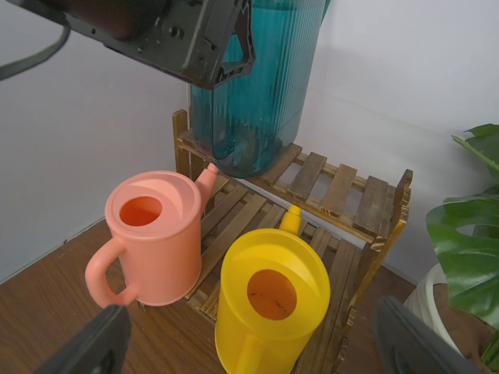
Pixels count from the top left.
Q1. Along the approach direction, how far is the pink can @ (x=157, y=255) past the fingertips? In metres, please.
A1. 0.136 m.

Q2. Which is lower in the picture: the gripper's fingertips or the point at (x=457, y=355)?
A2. The point at (x=457, y=355).

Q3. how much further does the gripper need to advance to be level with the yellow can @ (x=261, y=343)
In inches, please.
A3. 2.1 in.

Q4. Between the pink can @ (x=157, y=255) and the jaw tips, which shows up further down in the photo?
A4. The jaw tips.

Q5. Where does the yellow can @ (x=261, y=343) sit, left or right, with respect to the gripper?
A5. Right.

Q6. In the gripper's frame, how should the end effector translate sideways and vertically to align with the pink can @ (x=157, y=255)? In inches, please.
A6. Left 3.4 in / down 4.1 in.

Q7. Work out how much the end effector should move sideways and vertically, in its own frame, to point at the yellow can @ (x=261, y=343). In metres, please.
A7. Right 0.014 m / down 0.104 m.

